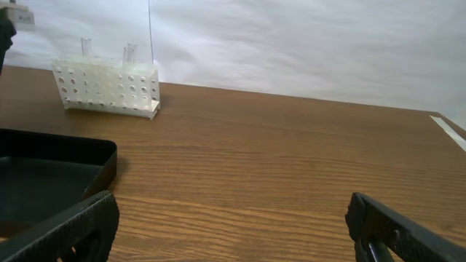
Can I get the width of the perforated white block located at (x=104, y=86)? 9.9 cm or so.
